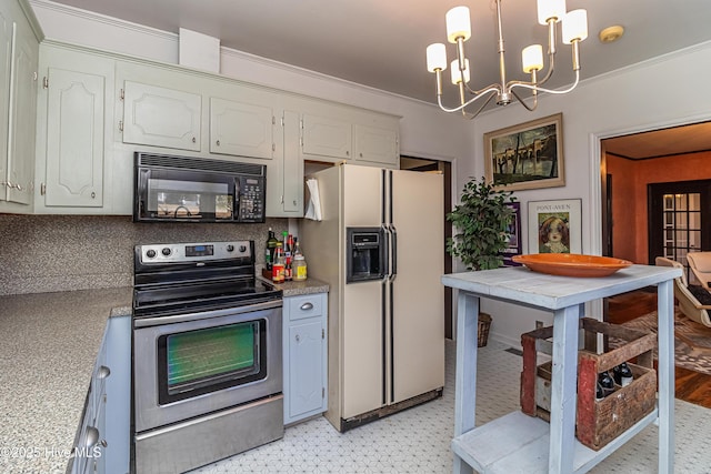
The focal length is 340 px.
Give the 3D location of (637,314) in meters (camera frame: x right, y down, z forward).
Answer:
(3.98, 1.10, 4.82)

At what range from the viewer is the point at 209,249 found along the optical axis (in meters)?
2.30

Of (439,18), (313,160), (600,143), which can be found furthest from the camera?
(600,143)

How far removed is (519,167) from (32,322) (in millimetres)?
3923

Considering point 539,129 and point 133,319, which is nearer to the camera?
point 133,319

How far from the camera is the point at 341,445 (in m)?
2.05

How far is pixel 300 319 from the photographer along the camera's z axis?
2182 mm

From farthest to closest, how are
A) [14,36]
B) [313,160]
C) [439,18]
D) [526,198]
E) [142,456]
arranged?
[526,198] > [313,160] > [439,18] > [142,456] > [14,36]

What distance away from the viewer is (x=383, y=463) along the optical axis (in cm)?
190

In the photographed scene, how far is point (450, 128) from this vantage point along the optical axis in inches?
150

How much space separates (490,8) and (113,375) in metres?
2.87

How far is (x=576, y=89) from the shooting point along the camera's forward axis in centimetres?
315

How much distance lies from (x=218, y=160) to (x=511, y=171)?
2973 millimetres

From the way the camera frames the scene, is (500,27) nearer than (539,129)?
Yes

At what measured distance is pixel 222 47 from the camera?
8.13 ft

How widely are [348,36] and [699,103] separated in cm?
258

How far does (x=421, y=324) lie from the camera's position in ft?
8.16

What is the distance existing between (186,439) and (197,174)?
1463 millimetres

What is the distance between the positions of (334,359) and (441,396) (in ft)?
3.21

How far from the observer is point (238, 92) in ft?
7.38

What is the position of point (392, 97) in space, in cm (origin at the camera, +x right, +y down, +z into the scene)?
(37, -138, 336)

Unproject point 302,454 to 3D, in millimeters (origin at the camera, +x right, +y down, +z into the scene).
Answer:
(-306, 1261, 1976)

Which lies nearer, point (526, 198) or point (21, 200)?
point (21, 200)
